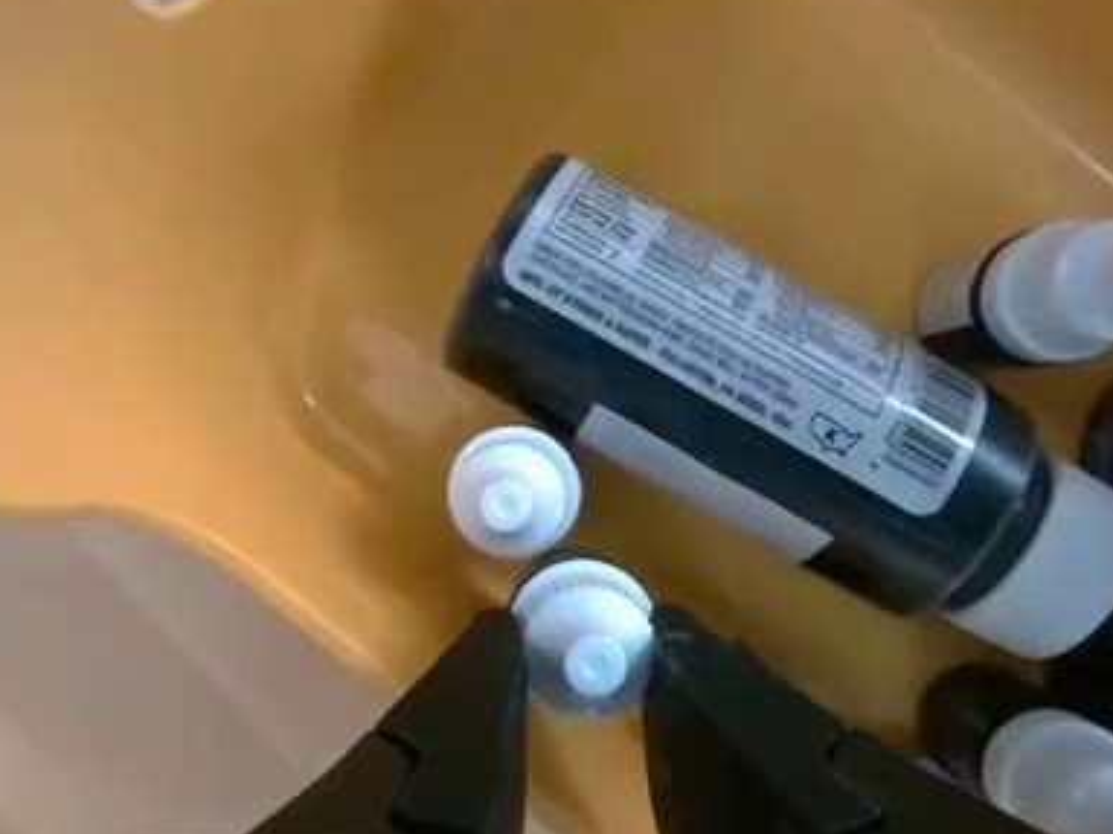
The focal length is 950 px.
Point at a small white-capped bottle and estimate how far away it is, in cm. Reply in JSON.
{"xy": [1070, 289], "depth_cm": 11.0}
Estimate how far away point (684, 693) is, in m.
0.084
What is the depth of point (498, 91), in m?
0.153
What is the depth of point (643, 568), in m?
0.156
